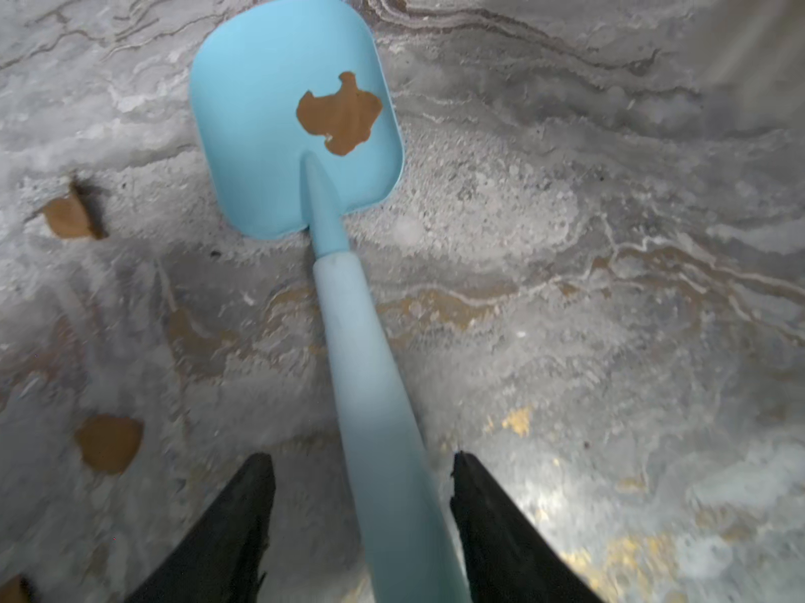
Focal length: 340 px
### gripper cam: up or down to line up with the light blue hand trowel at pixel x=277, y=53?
up

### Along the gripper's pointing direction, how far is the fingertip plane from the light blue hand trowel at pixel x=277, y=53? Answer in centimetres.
9.6

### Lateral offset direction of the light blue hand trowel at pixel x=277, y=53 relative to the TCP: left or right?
left

